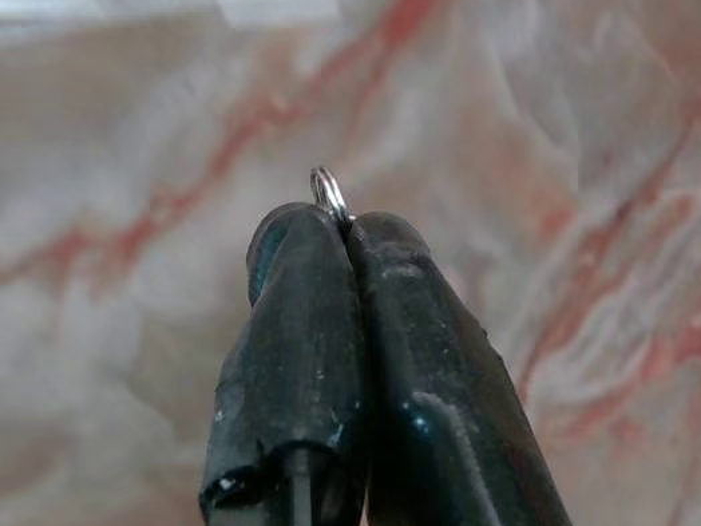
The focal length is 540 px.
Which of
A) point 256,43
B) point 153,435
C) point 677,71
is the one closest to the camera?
point 256,43

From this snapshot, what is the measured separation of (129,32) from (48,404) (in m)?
0.128

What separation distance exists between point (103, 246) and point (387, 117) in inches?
4.13

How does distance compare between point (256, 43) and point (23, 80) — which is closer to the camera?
point (23, 80)

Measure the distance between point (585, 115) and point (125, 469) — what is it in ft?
0.779

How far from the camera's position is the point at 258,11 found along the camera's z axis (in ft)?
0.505

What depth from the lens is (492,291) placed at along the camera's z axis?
25.1cm

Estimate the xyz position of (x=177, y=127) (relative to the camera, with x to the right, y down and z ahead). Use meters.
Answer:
(-0.053, -0.041, 0.158)

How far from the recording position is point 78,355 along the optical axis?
0.177 m

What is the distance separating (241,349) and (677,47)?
0.820 feet

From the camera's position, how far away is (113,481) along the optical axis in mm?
208

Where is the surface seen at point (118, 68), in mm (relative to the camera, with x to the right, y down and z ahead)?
(-65, -55, 144)

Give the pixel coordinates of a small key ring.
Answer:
[328, 189]

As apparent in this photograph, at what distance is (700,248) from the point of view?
308mm

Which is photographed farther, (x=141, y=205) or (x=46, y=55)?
(x=141, y=205)

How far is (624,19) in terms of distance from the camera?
213 millimetres

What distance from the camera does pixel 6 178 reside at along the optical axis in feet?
0.472

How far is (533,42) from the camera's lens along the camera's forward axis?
0.199m
